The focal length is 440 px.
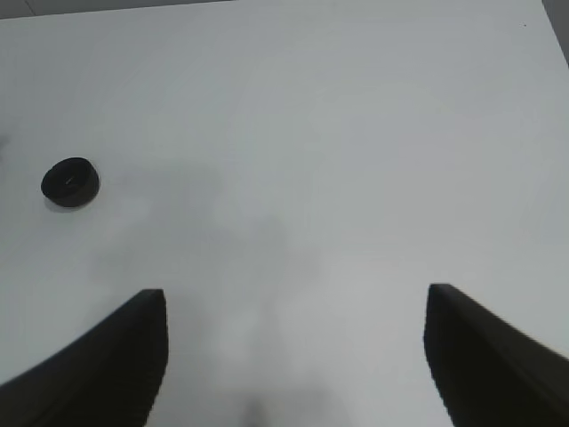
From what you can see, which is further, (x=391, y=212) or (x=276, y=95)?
(x=276, y=95)

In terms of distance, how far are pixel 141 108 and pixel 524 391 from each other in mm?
482

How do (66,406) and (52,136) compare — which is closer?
(66,406)

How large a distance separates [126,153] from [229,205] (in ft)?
0.428

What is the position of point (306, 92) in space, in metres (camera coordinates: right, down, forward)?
(0.024, -0.116, 0.488)

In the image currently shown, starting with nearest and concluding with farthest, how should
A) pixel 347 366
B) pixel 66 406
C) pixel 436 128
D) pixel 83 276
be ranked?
pixel 66 406, pixel 347 366, pixel 83 276, pixel 436 128

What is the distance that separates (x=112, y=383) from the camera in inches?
2.93

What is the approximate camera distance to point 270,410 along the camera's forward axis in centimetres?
31.6

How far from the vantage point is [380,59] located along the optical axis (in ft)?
1.664

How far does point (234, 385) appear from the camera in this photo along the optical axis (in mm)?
326

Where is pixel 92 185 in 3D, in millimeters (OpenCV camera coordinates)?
(-182, -12, 422)

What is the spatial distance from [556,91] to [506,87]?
4.8cm

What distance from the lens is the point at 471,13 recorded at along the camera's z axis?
537mm

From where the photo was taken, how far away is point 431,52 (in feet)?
1.658

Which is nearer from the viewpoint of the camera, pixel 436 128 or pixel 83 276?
pixel 83 276

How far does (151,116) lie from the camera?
1.592ft

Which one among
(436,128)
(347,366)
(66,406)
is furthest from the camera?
(436,128)

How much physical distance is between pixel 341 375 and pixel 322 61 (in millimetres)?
343

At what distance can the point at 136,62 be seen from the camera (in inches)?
21.17

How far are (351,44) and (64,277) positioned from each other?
391 millimetres

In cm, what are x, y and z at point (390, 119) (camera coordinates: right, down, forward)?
(10.9, -8.0, 45.6)

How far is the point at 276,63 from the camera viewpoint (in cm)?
51.8

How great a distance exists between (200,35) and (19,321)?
377 mm
